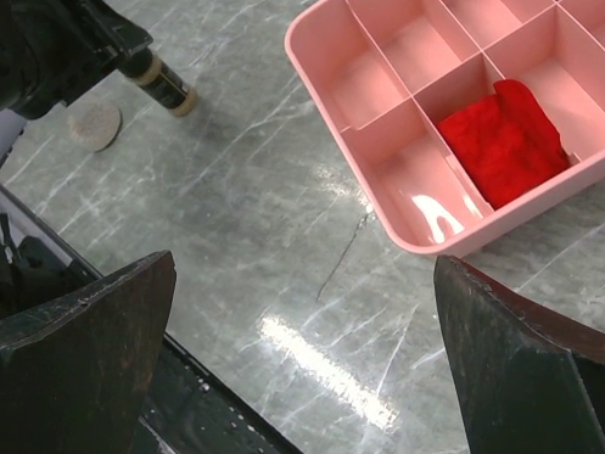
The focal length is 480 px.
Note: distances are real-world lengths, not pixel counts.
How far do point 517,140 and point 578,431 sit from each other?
0.287m

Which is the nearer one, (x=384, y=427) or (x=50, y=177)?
(x=384, y=427)

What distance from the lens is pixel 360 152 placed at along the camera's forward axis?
0.384 meters

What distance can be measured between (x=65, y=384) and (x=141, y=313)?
36mm

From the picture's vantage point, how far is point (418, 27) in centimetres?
43.5

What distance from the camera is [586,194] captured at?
345mm

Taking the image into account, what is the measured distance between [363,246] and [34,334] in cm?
33.7

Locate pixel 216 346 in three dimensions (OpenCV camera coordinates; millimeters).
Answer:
(-79, 108, 444)

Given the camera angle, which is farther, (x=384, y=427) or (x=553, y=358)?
(x=384, y=427)

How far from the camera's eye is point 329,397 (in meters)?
0.387

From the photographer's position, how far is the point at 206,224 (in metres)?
0.485

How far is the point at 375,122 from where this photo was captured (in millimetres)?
361

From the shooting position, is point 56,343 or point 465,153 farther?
point 465,153

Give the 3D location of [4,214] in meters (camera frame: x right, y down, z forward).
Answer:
(-0.373, -0.016, 0.606)

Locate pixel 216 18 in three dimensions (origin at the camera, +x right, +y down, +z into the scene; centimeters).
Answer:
(-10.3, -24.8, 56.1)

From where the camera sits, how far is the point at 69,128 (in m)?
0.617

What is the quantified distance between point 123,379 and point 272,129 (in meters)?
0.390

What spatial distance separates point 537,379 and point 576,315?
29.7 cm

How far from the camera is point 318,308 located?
0.411 m

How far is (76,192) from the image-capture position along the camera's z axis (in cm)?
58.1

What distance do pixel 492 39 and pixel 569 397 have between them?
1.329ft

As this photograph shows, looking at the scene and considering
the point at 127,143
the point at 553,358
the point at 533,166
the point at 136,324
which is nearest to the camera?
the point at 553,358

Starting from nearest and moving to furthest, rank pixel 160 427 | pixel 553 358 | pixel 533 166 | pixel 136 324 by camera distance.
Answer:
pixel 553 358
pixel 136 324
pixel 533 166
pixel 160 427
